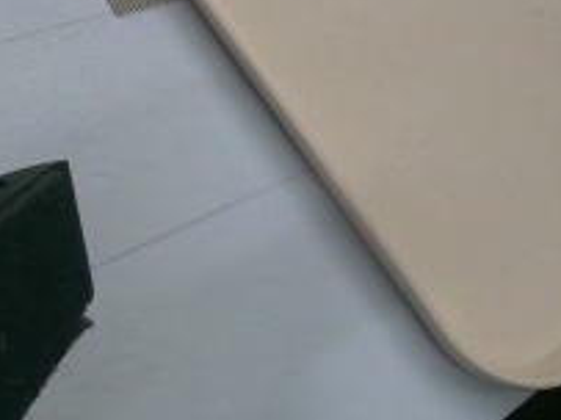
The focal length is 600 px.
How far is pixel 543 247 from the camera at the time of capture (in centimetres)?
21.7

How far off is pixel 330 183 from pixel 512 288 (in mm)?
75

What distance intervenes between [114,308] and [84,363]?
0.71 inches

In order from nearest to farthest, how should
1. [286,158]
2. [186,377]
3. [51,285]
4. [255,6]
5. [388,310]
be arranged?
[51,285], [186,377], [388,310], [286,158], [255,6]

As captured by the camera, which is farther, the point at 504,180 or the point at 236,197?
the point at 504,180

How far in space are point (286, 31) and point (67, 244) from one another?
0.584 feet

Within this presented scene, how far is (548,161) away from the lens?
0.238 m

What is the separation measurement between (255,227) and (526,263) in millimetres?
99

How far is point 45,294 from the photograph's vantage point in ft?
0.270

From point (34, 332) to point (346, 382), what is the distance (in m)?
0.120

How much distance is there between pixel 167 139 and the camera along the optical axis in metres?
0.214

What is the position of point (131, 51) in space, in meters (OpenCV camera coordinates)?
(-0.054, -0.058, 0.229)

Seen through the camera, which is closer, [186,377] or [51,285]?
[51,285]

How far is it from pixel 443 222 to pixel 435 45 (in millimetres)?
87

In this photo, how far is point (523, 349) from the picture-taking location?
194 millimetres

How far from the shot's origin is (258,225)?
0.203 meters

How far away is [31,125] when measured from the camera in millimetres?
206

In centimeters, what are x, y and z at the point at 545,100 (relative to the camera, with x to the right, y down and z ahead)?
(11.6, -4.8, 25.4)

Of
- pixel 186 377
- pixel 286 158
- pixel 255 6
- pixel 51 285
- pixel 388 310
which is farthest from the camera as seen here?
pixel 255 6

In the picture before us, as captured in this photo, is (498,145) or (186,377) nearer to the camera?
(186,377)

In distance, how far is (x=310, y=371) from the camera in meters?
0.181

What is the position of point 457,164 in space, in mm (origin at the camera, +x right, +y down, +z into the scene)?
(69, -18, 228)

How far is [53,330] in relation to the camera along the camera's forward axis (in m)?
0.084
